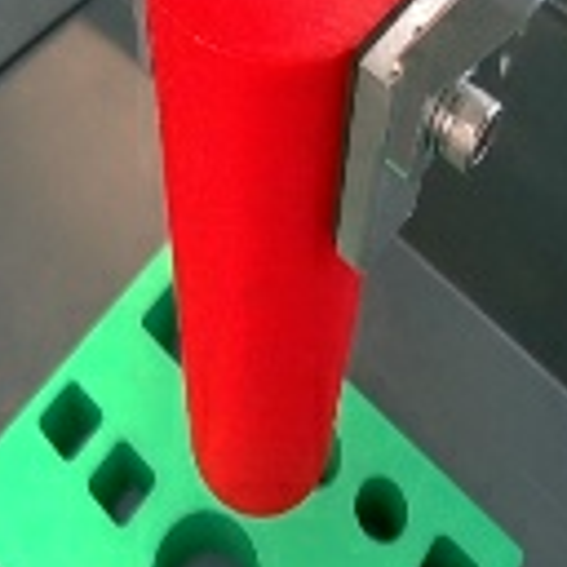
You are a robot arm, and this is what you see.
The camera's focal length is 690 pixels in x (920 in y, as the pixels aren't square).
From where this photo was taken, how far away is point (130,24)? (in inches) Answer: 22.4 in.
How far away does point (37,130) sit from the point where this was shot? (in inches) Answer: 20.3 in.
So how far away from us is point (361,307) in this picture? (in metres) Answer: 0.464 m.
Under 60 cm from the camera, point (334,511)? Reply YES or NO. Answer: YES.
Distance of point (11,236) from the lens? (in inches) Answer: 18.5 in.
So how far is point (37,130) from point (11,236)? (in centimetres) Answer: 7.7 cm.
